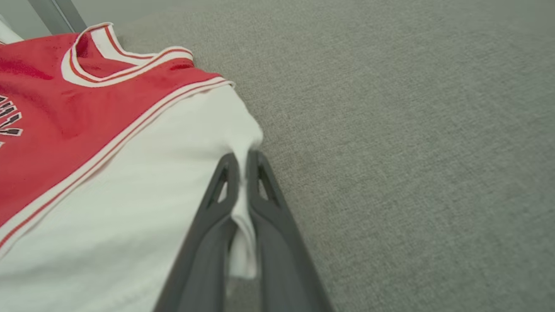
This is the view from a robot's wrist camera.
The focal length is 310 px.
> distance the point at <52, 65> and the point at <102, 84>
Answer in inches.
3.2 inches.
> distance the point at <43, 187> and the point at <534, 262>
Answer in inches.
8.8 inches.
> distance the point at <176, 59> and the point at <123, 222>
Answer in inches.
5.9 inches.
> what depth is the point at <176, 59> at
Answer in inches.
9.0 inches.
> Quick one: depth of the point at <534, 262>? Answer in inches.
5.2 inches.
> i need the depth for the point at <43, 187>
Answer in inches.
5.8 inches.
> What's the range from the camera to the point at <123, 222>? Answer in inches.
4.7 inches.
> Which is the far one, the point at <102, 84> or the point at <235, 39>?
The point at <235, 39>.
